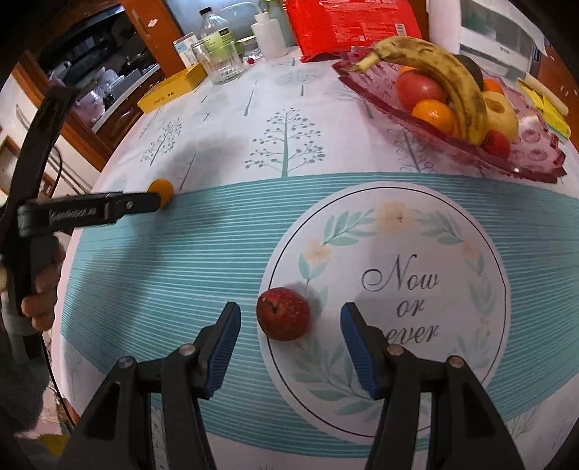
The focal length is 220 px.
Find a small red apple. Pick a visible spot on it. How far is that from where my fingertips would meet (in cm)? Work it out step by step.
Where the fingertips would meet: at (292, 309), depth: about 12.9 cm
Small red apple: at (283, 313), depth: about 12.4 cm
Ahead = object depth - fingertip depth = 12.4 - 12.9 = -0.5 cm
Right of the fingertips: about -0.5 cm
Down from the fingertips: about 0.1 cm
Distance = sqrt(ahead^2 + right^2 + down^2) = sqrt((-0.5)^2 + (-0.5)^2 + 0.1^2) = 0.7 cm
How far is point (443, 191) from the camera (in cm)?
15.8
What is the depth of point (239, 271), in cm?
17.2
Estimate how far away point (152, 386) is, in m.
0.060
